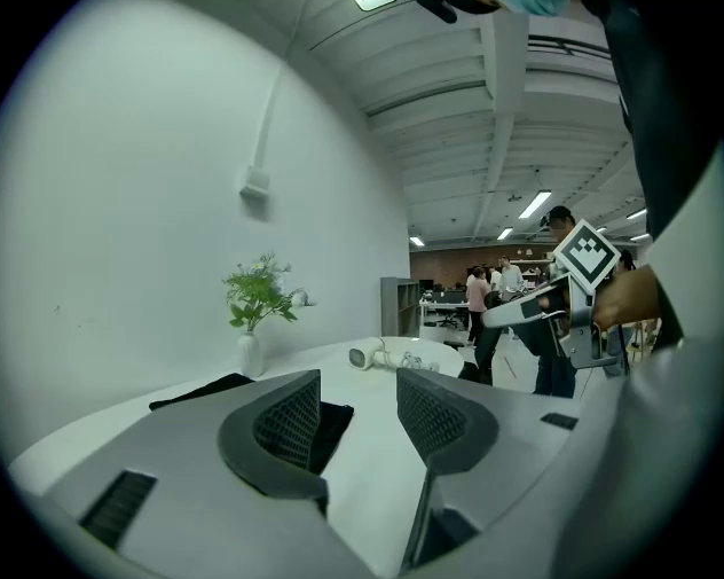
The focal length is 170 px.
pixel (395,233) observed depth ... 178.1 cm
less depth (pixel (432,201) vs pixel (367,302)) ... Pixel (367,302)
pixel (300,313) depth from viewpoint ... 67.6 cm
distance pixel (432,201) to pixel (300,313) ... 343.9 cm
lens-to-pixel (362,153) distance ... 117.6 cm
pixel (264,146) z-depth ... 48.7 cm
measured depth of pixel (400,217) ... 197.8 cm
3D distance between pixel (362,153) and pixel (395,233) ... 85.8 cm
